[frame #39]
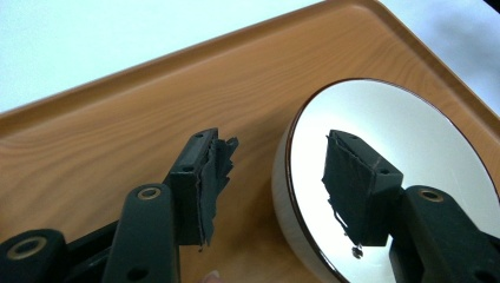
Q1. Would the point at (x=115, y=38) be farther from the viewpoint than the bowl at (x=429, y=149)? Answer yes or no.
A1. yes

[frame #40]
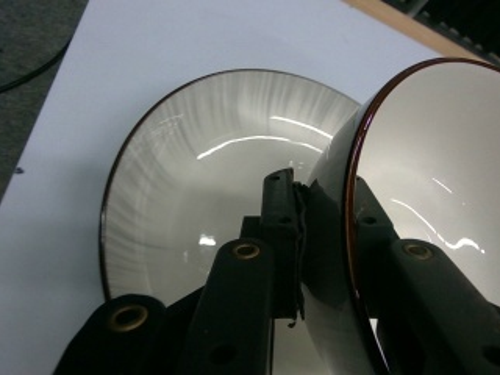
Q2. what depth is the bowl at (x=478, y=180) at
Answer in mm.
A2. 160 mm

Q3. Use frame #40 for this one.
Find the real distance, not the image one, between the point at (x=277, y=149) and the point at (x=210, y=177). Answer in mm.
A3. 44 mm

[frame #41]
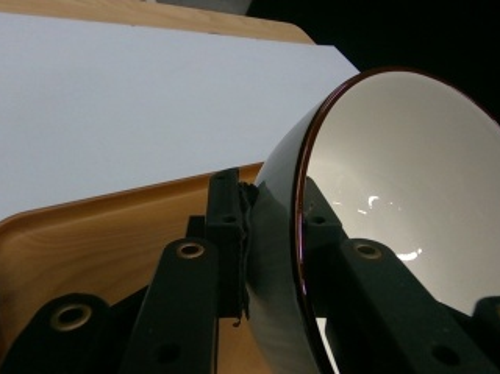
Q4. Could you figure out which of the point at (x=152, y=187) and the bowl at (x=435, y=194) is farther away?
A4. the point at (x=152, y=187)

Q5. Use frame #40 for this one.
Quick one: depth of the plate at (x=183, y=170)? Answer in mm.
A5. 156 mm

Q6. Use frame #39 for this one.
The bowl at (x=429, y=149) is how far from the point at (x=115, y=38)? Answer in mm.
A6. 231 mm

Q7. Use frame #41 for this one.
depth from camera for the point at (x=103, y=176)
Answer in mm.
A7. 243 mm

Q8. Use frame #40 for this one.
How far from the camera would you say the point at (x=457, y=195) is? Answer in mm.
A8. 164 mm

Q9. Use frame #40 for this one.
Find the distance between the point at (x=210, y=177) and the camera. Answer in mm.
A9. 164 mm

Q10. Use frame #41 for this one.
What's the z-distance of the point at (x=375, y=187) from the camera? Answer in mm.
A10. 179 mm

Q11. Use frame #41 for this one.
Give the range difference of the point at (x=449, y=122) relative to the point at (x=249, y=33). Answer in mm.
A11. -394 mm

